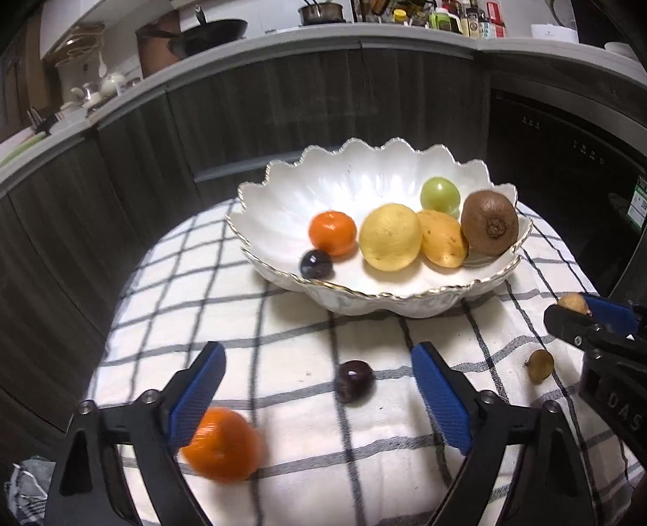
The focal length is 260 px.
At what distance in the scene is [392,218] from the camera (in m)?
0.194

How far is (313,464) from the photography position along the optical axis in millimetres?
117

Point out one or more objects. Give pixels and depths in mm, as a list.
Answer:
- dark plum [354,382]: 139 mm
- loose mandarin [221,446]: 99 mm

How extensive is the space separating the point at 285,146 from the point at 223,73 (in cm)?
30.9

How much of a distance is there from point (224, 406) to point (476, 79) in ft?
3.128

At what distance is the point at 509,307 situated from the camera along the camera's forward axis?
0.181 m

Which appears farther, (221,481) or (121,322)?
(121,322)

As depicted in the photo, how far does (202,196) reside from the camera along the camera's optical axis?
31.84 inches

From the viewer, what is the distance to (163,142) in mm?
663

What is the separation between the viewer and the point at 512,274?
20.8 centimetres

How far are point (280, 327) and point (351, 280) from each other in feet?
0.239

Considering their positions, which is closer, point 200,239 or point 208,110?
point 200,239

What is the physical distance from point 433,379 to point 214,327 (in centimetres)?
18.5

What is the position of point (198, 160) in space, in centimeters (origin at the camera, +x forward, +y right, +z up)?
(72.3, -40.4, 34.0)

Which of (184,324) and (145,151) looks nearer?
(184,324)

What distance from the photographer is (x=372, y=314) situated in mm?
202

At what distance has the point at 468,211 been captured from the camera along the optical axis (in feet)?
0.585

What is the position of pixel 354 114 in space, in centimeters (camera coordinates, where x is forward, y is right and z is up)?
(65.7, 9.0, 43.4)
